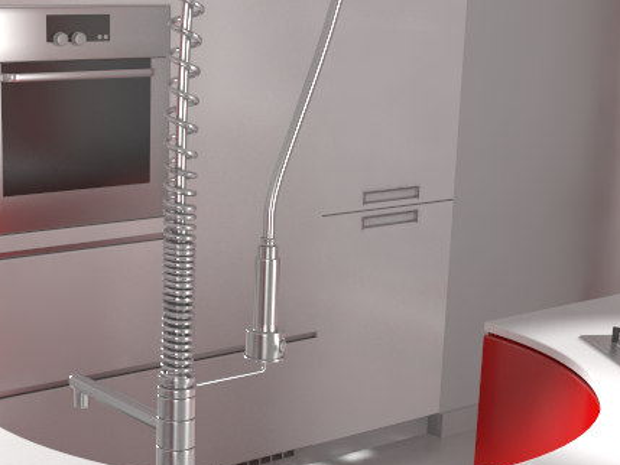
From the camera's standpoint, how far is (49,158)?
340cm

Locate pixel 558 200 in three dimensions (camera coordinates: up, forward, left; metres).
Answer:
(0.12, 4.87, -0.90)

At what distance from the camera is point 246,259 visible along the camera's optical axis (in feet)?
12.9

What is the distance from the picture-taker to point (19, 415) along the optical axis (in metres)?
3.46

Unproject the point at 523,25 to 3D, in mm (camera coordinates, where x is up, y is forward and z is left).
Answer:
(709, 4577, -725)

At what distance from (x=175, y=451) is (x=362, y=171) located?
2911mm

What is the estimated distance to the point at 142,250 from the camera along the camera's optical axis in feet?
12.0

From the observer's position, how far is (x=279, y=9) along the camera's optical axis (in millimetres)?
3843

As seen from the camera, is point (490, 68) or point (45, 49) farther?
point (490, 68)

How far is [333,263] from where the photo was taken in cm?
417

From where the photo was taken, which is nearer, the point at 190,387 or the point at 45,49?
the point at 190,387

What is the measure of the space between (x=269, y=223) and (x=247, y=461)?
9.44ft

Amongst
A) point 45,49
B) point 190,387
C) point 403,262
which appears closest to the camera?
point 190,387

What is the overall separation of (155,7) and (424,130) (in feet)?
3.80

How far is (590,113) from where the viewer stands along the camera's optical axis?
16.1ft

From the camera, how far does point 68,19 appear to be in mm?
3373

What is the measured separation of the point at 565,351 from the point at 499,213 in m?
2.08

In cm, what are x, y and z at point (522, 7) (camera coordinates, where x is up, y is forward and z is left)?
(76, 455, -72)

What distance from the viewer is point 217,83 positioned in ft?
12.3

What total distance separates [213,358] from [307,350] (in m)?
0.38

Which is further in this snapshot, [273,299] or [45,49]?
[45,49]

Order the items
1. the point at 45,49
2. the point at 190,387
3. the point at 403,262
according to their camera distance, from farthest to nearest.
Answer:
the point at 403,262 → the point at 45,49 → the point at 190,387

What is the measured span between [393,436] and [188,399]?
3.34m
